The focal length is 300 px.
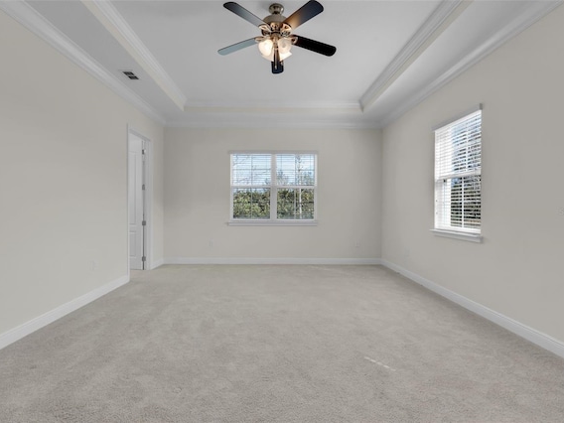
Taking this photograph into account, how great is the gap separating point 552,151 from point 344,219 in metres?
3.66

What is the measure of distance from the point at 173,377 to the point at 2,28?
2.90 metres

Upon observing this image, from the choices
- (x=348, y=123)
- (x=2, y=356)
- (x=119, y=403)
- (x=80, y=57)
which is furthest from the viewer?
(x=348, y=123)

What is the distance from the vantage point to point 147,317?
9.75ft

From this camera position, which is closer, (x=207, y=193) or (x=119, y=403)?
(x=119, y=403)

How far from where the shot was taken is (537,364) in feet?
6.88

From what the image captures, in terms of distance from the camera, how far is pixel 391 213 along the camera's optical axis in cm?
540

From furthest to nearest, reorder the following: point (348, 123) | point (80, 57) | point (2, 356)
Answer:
point (348, 123) > point (80, 57) > point (2, 356)

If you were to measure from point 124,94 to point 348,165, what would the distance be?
12.8 feet

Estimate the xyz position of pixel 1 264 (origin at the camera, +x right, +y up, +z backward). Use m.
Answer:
(-2.16, -0.41, -2.28)

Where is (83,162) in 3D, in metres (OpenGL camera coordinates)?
(-2.21, 0.55, -3.31)

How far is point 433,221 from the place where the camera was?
404cm

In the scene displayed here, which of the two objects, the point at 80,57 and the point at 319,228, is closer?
the point at 80,57

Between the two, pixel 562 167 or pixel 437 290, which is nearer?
pixel 562 167

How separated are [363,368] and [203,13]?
10.8ft

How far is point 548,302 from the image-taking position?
7.72 feet

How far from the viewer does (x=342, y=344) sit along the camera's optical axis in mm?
2397

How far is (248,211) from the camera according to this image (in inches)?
231

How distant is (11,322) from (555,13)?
4.83 meters

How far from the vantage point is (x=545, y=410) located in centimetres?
162

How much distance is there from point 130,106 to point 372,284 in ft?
14.4

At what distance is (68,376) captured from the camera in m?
1.89

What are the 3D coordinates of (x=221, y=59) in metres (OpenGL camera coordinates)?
(-0.74, 1.88, -3.70)
